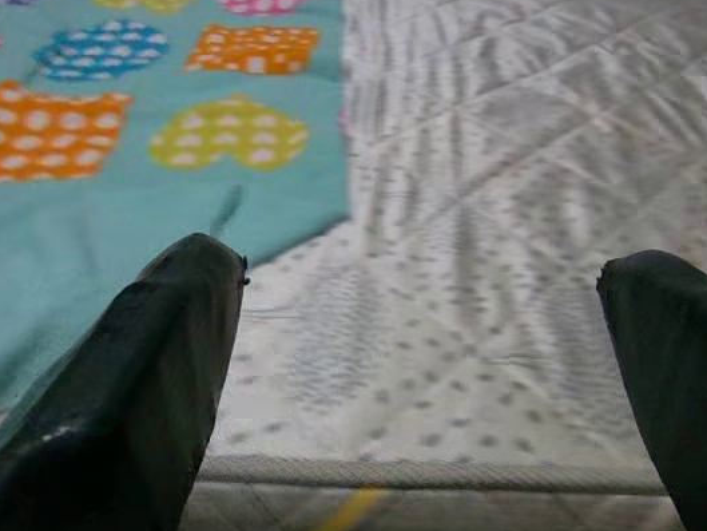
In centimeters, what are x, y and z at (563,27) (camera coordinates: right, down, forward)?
(25.3, -28.6, 62.8)

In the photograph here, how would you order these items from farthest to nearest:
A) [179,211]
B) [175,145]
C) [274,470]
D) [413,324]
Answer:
[175,145], [179,211], [413,324], [274,470]

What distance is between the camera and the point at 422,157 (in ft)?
1.44

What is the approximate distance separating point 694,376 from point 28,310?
1.085ft

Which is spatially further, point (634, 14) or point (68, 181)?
point (634, 14)

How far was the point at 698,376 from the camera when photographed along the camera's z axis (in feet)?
0.23

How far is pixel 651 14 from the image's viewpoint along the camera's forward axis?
26.20 inches

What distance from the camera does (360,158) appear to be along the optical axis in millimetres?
436

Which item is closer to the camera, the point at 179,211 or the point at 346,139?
the point at 179,211

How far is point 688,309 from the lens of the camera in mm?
72

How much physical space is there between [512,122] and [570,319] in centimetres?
22.3

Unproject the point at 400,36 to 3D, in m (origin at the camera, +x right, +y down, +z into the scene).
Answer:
(0.053, -0.257, 0.598)

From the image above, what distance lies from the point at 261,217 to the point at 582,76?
37.6 centimetres

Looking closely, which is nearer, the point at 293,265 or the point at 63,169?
the point at 293,265

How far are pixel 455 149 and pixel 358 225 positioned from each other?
0.12 metres

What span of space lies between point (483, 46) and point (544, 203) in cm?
27.2

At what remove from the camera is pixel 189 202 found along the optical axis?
0.39 metres

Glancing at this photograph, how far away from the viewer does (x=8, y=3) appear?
63.1cm

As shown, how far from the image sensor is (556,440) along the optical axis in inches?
10.70

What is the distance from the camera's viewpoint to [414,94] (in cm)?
50.9

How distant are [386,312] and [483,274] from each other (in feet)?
0.23

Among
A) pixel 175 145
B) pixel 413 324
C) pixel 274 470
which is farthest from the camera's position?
pixel 175 145

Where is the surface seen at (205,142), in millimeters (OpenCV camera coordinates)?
(-119, -99, 441)
